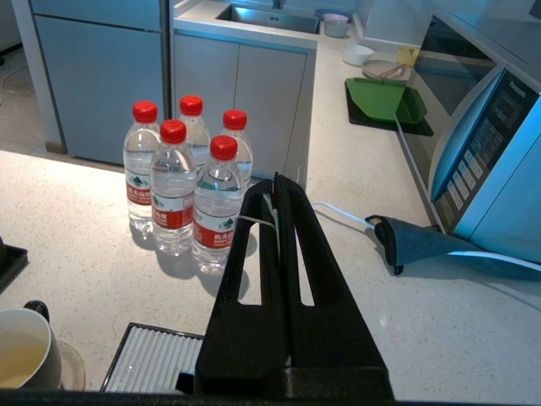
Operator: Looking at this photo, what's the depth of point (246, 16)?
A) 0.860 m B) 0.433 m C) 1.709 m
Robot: C
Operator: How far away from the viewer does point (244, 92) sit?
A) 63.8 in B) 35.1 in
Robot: A
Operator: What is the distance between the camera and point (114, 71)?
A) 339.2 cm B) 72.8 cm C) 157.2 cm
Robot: C
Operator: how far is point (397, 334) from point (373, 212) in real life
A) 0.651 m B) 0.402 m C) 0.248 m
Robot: C
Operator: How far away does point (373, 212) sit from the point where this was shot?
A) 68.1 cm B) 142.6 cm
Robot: A
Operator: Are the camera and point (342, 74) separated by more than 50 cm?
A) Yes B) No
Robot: A
